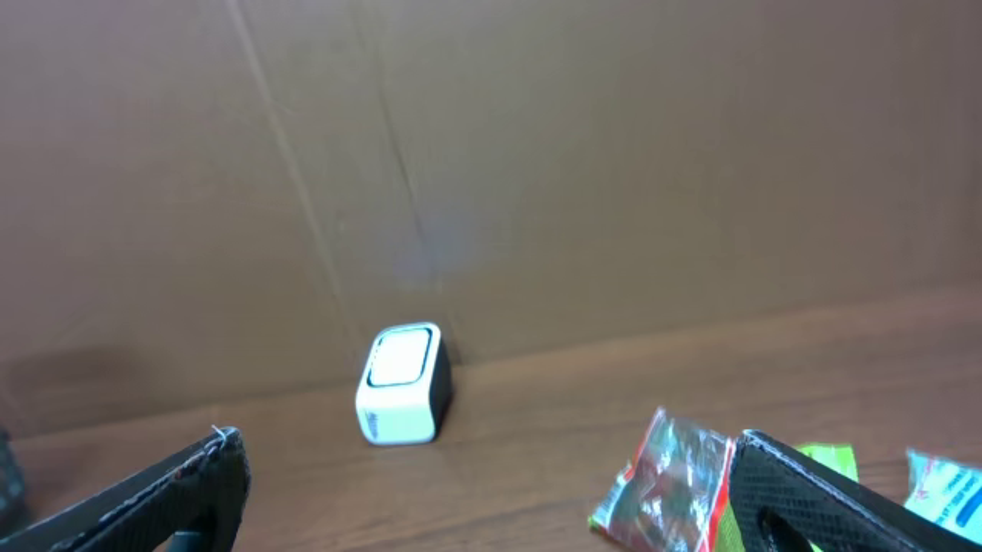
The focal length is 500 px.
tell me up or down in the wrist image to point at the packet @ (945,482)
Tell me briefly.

Direction: down.

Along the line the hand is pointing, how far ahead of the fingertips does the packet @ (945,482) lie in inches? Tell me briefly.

6.3 inches along the approach axis.

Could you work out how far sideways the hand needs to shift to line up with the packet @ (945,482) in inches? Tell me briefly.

Should be 11.4 inches right.

